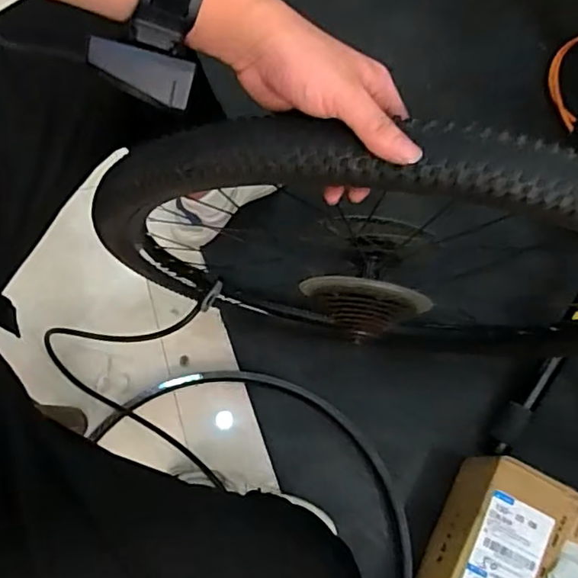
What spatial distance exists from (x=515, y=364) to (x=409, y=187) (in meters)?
0.667

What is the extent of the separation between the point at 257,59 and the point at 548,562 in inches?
32.11

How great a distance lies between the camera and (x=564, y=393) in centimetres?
106.9

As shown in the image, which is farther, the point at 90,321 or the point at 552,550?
the point at 90,321

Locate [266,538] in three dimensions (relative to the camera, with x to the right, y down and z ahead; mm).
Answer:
(-21, 202, 450)

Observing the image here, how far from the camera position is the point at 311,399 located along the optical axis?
957mm

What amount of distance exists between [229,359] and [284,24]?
70.2 cm

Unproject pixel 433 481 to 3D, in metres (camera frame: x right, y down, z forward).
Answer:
(0.232, 0.322, 0.961)

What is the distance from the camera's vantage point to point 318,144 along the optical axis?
1.291ft

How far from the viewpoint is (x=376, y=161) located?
38.5 cm

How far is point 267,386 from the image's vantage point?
958mm

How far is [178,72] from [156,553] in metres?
0.341

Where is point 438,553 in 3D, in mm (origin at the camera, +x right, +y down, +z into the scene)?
(220, 401, 872)

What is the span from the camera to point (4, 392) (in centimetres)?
45.2

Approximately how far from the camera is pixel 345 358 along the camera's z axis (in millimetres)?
977

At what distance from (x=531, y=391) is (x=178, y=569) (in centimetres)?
75.0

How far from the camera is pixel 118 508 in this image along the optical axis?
42.9 centimetres

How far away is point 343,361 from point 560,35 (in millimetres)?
831

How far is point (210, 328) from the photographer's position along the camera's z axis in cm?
100.0
